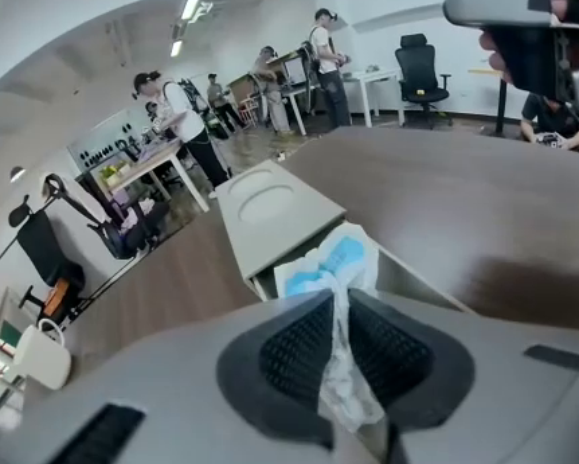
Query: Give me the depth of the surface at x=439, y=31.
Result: 121 cm.
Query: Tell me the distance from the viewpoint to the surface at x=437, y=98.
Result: 148 cm.
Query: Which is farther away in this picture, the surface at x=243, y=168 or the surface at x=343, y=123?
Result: The surface at x=243, y=168.
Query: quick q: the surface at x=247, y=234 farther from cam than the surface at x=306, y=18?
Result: No.
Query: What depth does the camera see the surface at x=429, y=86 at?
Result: 168 cm.
